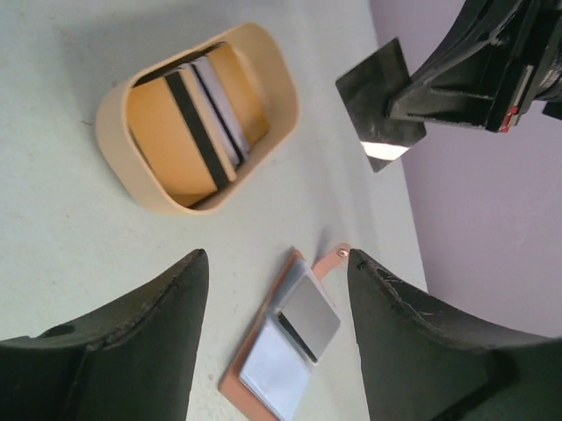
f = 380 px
In three-dimensional space, how far apart are pixel 543,53 and pixel 545,138 (centimeters)? Answer in JSON.
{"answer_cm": 43.2}
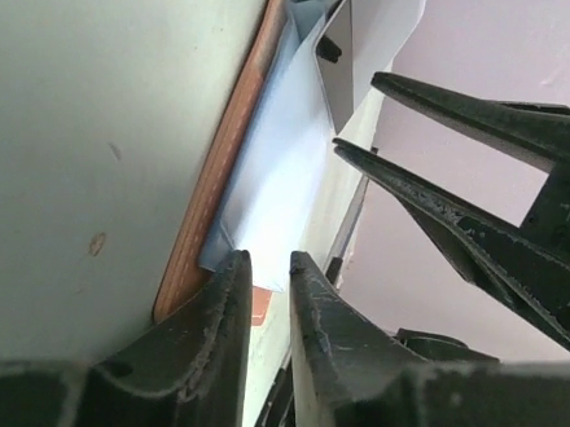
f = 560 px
In three-dimensional space, how far apart are pixel 330,219 and pixel 465,168 (centimeters)? Answer in JSON.
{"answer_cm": 32.6}
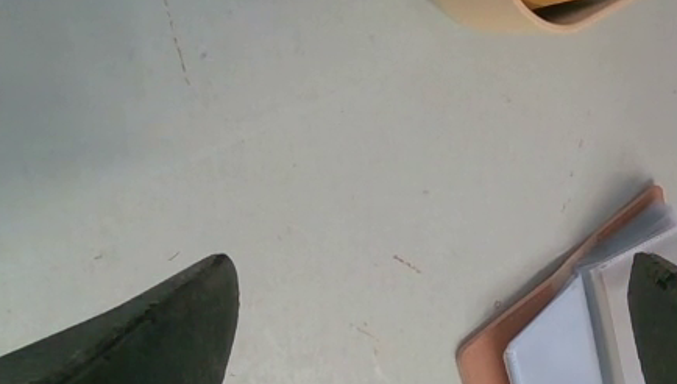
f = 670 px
In three-dimensional space, how far apart are pixel 262,111 and pixel 225,113 (centimeters)? Answer in JSON.
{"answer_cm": 1.2}
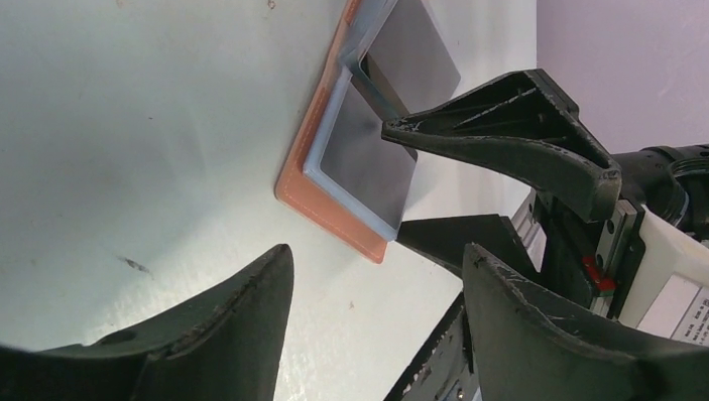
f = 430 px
In three-dimensional space, how far apart are pixel 560,133 and pixel 422,247 (centimeters)? Answer in JSON.
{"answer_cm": 10.8}
